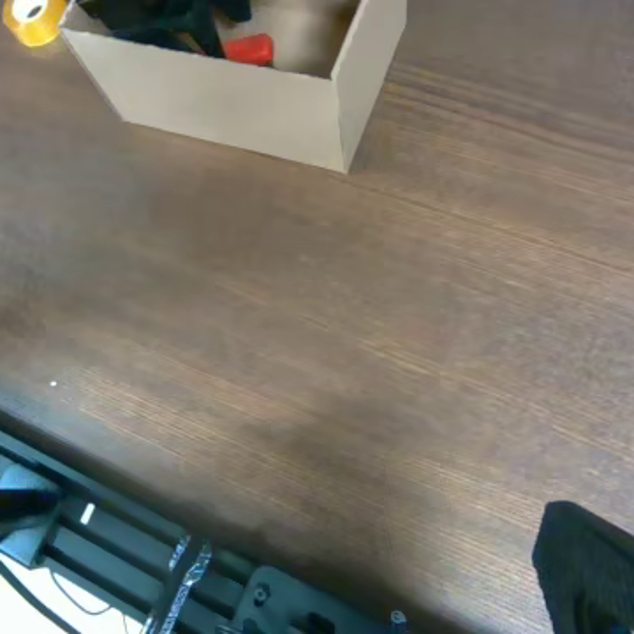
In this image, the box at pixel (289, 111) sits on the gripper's right.
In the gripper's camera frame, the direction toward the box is up.
